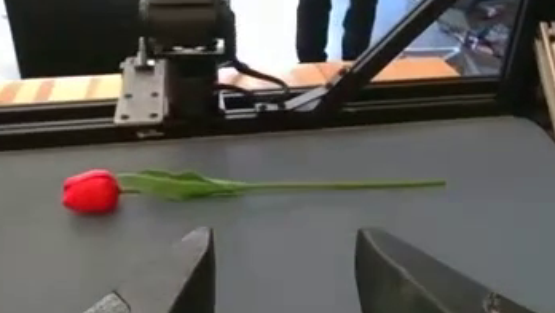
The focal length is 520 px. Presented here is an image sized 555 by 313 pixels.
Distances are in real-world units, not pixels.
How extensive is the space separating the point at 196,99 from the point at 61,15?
1.226 metres

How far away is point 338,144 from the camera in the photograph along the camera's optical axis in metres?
0.539

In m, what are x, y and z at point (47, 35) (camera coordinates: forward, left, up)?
(1.570, 0.725, 0.378)

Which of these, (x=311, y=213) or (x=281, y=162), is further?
(x=281, y=162)

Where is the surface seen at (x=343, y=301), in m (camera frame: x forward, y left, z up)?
(0.355, -0.044, -0.098)

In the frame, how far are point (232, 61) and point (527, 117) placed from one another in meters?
0.338

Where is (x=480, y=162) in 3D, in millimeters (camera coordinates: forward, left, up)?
(519, -197, -6)

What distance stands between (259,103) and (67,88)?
0.258 m

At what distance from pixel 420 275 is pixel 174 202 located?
1.246 feet

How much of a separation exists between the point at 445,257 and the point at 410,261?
0.332m

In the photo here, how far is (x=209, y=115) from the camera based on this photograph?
546mm

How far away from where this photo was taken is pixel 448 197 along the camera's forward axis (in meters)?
0.466

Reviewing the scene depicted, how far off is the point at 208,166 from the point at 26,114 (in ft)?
0.743

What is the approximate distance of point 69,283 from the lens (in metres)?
0.356

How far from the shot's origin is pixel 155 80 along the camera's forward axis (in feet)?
2.005

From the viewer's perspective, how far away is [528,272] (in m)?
0.387

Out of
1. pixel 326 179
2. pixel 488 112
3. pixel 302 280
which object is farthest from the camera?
pixel 488 112

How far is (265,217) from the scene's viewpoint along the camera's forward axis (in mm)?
431

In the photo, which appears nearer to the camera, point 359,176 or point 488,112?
point 359,176

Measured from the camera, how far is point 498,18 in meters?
2.769

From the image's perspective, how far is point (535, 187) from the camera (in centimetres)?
48.3

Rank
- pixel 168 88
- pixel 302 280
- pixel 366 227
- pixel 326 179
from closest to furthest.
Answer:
pixel 302 280 < pixel 366 227 < pixel 326 179 < pixel 168 88

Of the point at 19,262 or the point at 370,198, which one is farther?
the point at 370,198
